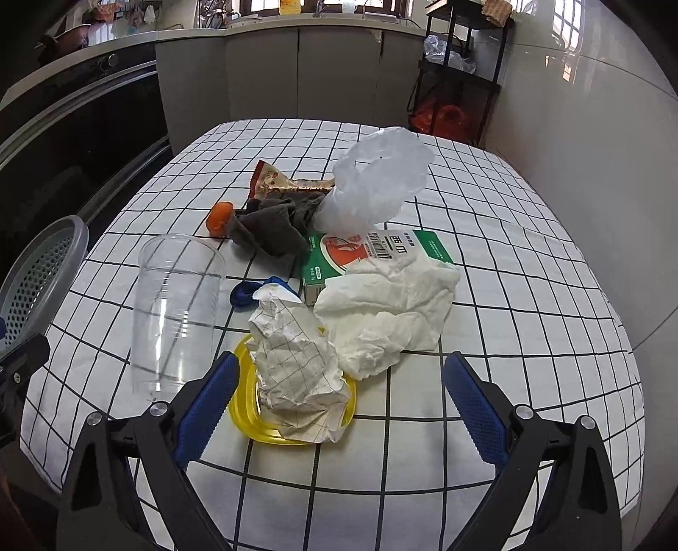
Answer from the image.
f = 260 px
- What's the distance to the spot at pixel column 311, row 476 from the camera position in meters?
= 0.117
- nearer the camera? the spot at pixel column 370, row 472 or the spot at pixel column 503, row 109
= spot at pixel column 370, row 472
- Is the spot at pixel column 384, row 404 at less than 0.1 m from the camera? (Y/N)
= N
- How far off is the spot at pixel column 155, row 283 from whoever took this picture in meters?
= 0.193
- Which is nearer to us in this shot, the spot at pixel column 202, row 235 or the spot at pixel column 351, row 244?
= spot at pixel column 351, row 244
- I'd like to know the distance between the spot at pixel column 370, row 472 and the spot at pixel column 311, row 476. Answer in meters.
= 0.033
